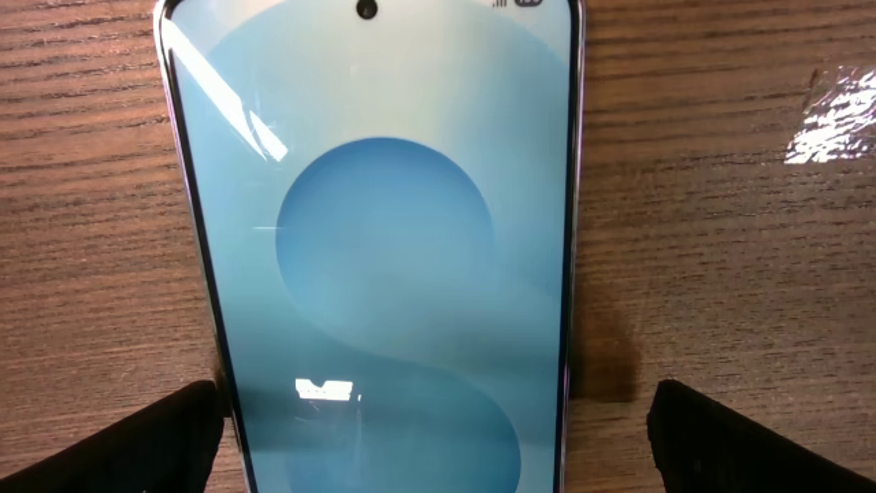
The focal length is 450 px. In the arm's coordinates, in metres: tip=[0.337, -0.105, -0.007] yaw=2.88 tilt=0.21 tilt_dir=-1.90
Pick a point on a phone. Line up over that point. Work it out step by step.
Phone: at (375, 118)
Spot straight below the gripper: (434, 401)
Offset right in the picture ≈ -0.012 m
Offset up in the picture ≈ 0.059 m
Picture right, in the arm's axes = (cos(yaw), sin(yaw)) = (cos(2.88), sin(2.88)) = (-0.966, 0.259)
Picture up, in the arm's axes = (-sin(yaw), cos(yaw)) = (-0.259, -0.966)
Move = offset right * picture right + offset up * picture up = -0.012 * (-0.966, 0.259) + 0.059 * (-0.259, -0.966) = (-0.004, -0.060) m
Goal = tip + move = (0.337, -0.105) + (-0.004, -0.060) = (0.333, -0.165) m
Distance to move = sqrt((-0.004)^2 + (-0.060)^2) = 0.060 m
Already lined up (within 0.02 m)? 0.060 >= 0.02, so no
